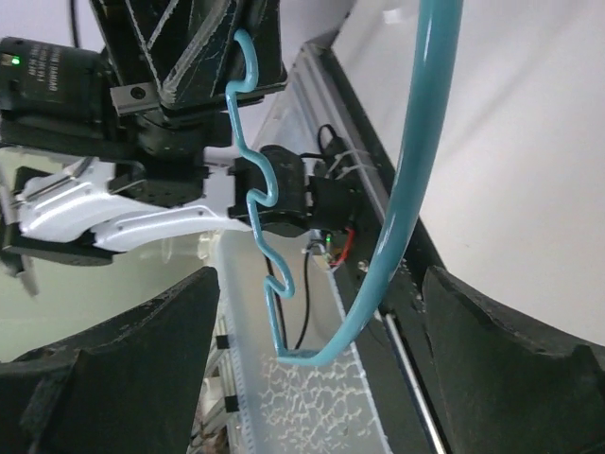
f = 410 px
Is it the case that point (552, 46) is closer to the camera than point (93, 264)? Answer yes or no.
yes
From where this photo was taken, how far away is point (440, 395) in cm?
around 36.6 cm
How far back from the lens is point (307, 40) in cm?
around 65.6 cm
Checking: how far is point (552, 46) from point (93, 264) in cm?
around 50.4 cm
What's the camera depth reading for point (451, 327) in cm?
around 11.4 cm
